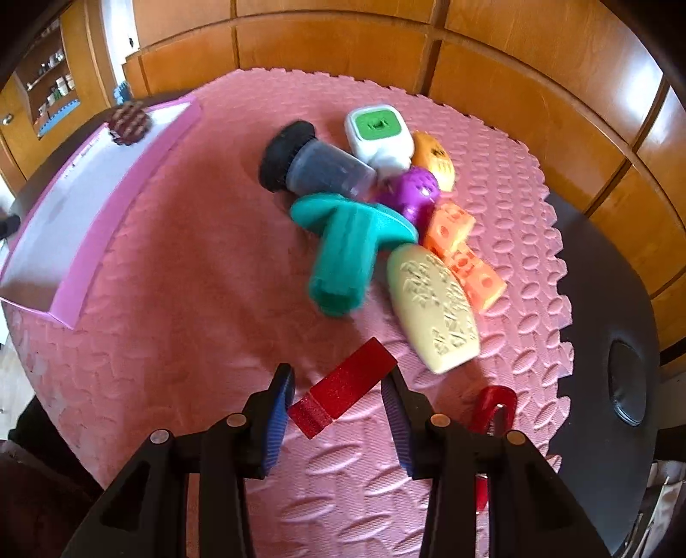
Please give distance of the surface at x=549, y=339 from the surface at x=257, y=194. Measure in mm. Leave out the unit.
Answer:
256
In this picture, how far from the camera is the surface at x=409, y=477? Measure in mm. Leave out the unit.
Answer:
111
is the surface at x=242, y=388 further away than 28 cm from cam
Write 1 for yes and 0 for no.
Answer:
0
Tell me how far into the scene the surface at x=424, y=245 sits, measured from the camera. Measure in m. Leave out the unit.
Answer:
0.168
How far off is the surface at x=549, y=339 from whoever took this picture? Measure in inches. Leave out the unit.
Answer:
6.1
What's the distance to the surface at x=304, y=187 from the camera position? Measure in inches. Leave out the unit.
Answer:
6.2
